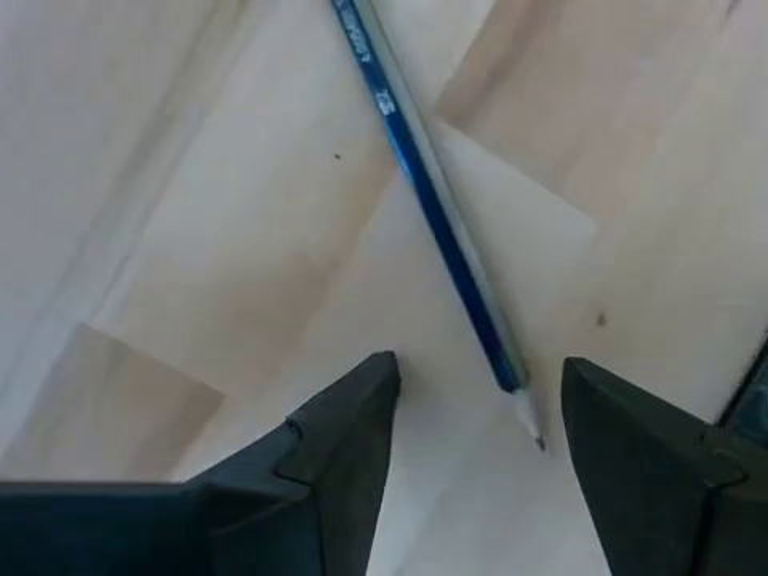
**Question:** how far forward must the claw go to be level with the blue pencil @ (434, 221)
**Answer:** Roughly 6 millimetres.

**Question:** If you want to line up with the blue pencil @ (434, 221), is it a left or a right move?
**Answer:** Left.

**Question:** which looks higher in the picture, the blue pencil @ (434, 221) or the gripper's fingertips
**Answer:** The blue pencil @ (434, 221).

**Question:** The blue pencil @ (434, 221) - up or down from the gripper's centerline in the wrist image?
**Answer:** Up.

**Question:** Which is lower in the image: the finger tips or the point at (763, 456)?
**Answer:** The point at (763, 456).

